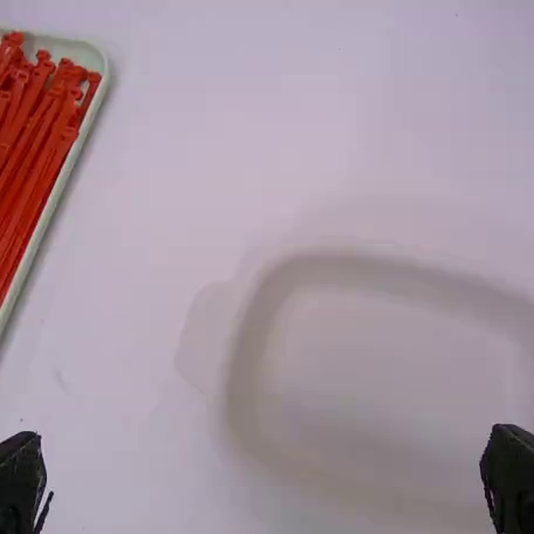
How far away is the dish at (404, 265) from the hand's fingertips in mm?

around 223 mm

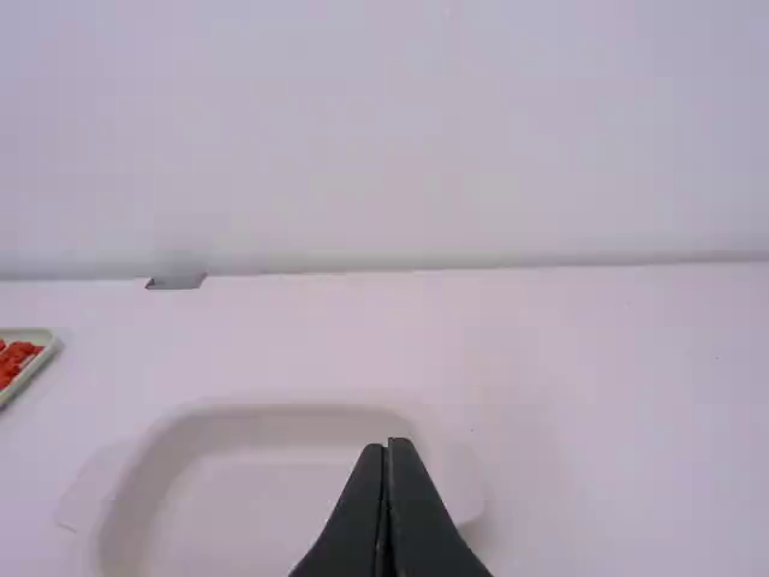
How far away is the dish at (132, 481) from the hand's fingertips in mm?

around 254 mm

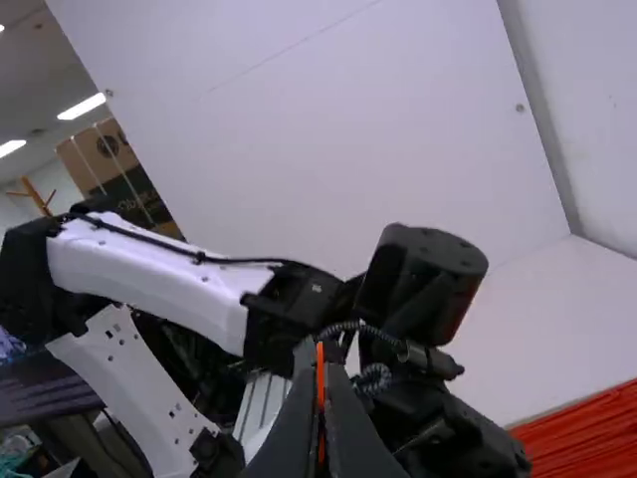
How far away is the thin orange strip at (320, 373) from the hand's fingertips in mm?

around 11 mm

